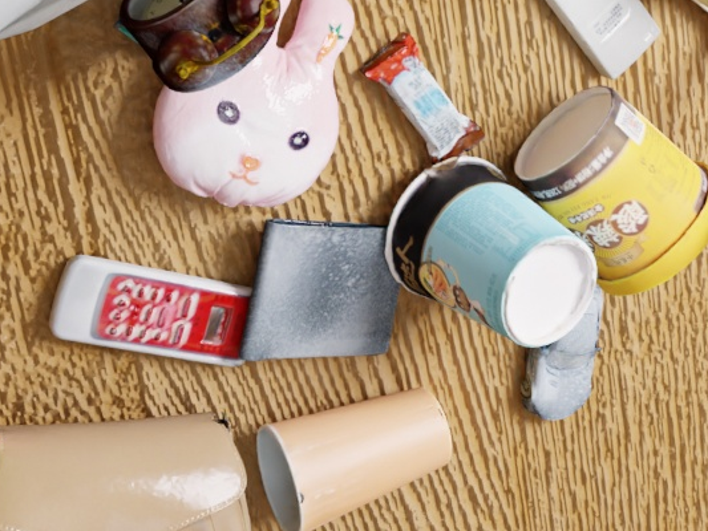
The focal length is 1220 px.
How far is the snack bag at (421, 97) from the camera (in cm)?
85.0
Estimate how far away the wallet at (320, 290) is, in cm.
84.1
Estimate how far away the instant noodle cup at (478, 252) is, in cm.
83.1
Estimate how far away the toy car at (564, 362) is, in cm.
92.9
